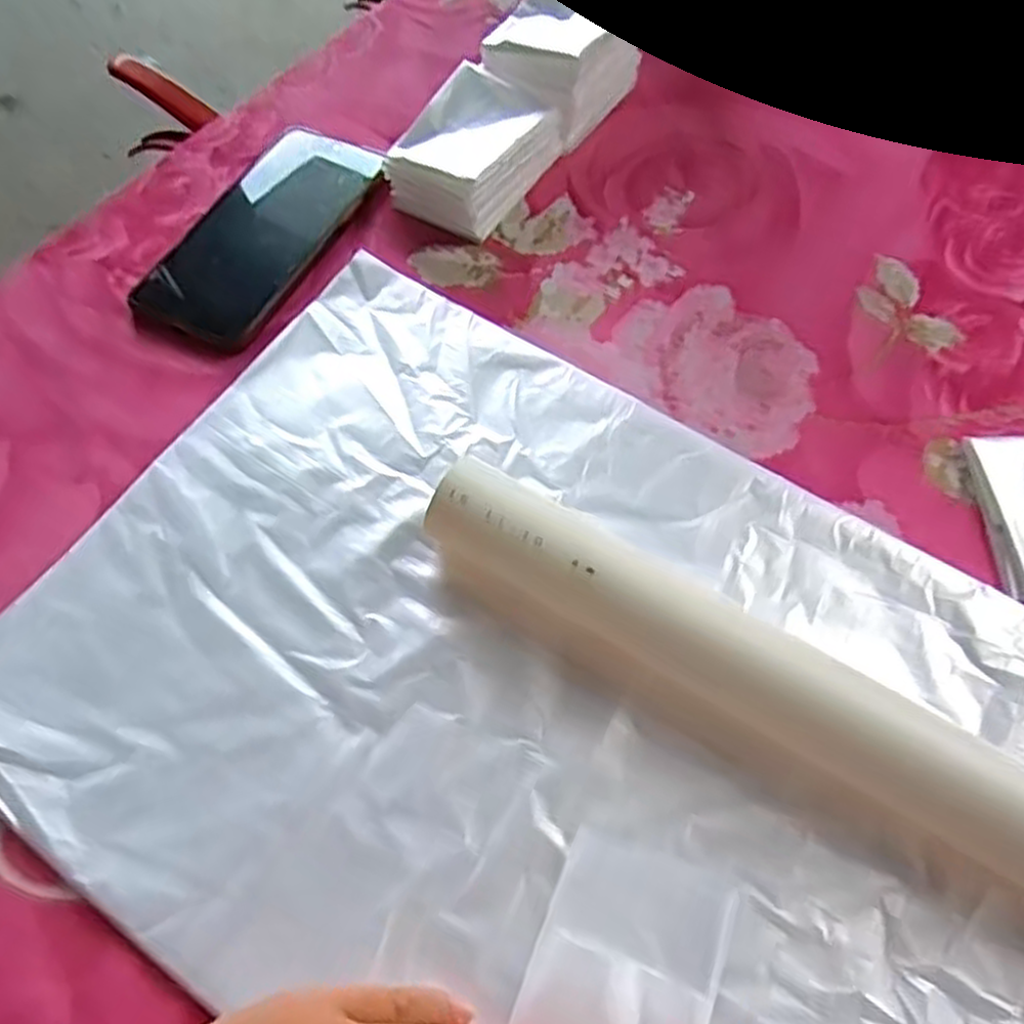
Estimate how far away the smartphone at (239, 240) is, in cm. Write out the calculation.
Opposite edges: (351, 144), (176, 332)
True size parallel to the image plane ≈ 14.9 cm
Size in the image = √((351 − 176)² + (332 − 144)²) = 257 px
Focal length ≈ 810 px
Depth = focal length × true size / size in the image = 810 × 14.9 / 257 = 47.0 cm
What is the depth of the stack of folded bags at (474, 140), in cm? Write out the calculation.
Opposite edges: (526, 91), (418, 219)
True size parallel to the image plane ≈ 9.7 cm
Size in the image = √((526 − 418)² + (219 − 91)²) = 167 px
Depth = focal length × true size / size in the image = 810 × 9.7 / 167 = 47.0 cm
